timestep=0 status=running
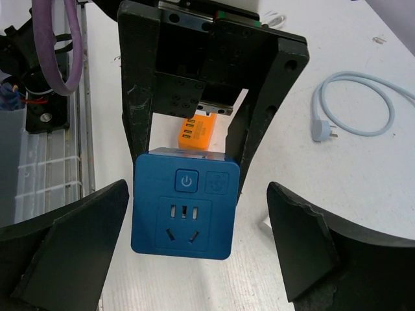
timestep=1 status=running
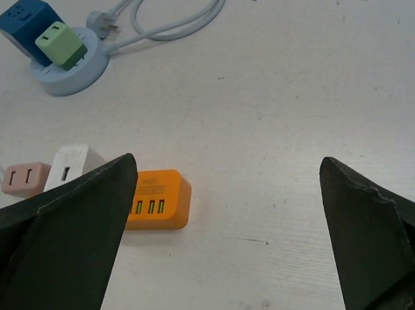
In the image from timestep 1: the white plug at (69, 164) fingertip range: 0.192 meters.
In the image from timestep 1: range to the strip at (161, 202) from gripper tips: 0.184 meters.
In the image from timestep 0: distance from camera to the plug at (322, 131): 0.423 meters.
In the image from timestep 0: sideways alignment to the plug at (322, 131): Right: 0.197 meters.
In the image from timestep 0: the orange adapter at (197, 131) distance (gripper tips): 0.271 meters.
